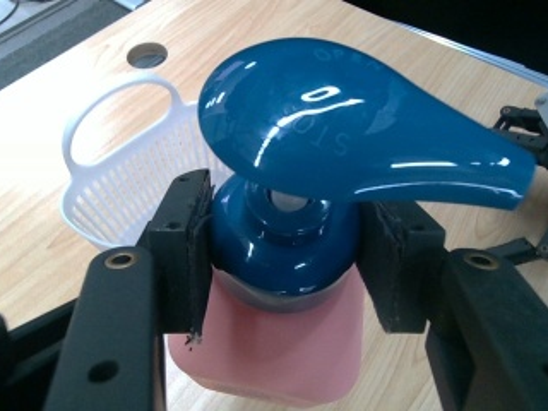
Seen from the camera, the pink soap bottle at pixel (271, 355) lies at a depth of 10.4 cm.
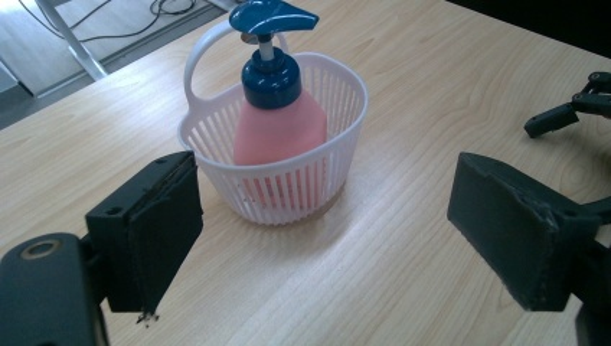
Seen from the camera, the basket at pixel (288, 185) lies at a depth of 22.8 cm.
